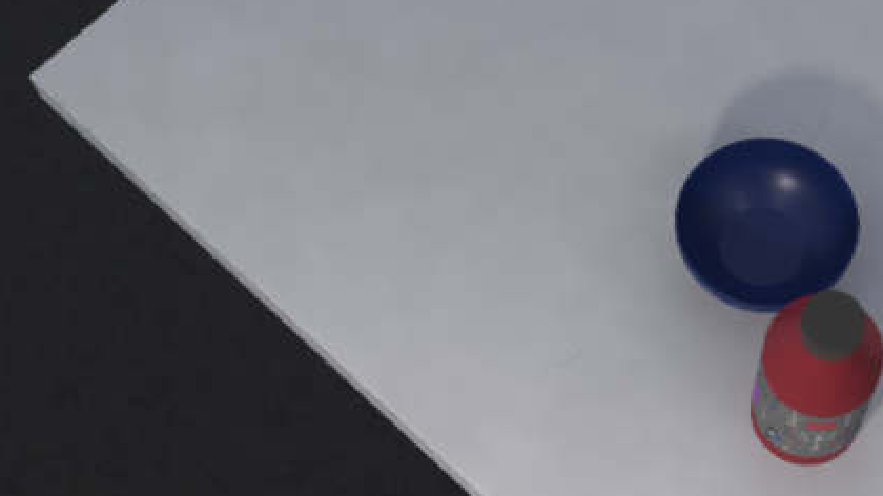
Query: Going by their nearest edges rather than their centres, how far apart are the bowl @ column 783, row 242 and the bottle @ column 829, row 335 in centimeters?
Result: Around 1.7 cm
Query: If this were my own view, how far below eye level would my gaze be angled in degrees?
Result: Around 67°
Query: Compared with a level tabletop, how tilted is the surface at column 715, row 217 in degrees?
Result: Around 31°
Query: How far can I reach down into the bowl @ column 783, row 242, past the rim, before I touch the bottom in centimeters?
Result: Around 3.5 cm
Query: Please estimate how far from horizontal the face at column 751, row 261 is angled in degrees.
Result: Around 0°
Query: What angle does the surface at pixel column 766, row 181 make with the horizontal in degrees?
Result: Around 39°
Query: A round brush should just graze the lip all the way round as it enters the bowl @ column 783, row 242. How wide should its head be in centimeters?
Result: Around 9.5 cm
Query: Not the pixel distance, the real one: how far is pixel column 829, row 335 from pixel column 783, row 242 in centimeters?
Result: Around 17.0 cm
